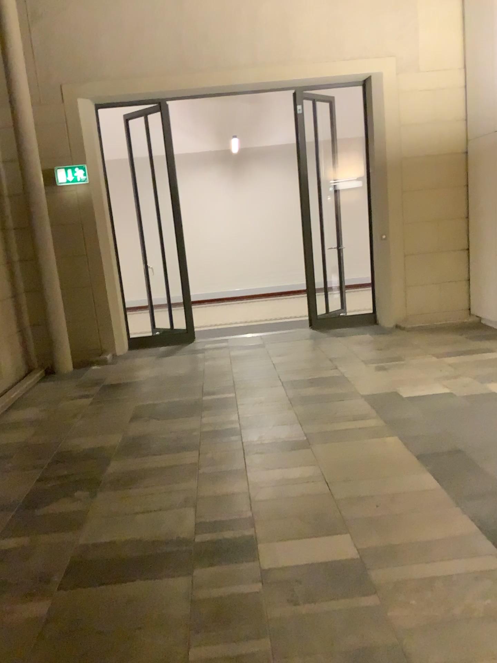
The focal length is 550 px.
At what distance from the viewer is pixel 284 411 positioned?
14.5ft

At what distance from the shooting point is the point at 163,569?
98.6 inches

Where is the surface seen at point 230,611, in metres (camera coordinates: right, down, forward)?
(-0.07, 1.14, 2.19)

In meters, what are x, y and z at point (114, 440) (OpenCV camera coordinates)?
(-0.99, 0.86, 4.10)

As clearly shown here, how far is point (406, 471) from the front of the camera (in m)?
3.24

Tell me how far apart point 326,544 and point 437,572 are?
20.1 inches

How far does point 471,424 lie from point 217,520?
1.96 metres

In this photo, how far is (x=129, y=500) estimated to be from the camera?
10.4ft

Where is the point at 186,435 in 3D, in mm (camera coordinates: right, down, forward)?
(-454, 824, 4090)

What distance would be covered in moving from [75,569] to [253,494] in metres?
1.03

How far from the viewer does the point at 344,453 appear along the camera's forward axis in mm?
3568

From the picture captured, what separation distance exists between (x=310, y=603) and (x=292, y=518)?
26.2 inches

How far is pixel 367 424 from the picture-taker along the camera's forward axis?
4008 mm

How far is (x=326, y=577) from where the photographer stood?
2344 mm

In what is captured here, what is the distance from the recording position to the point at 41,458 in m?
3.91

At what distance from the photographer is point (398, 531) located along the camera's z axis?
8.66ft

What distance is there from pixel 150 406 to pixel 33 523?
5.97 ft
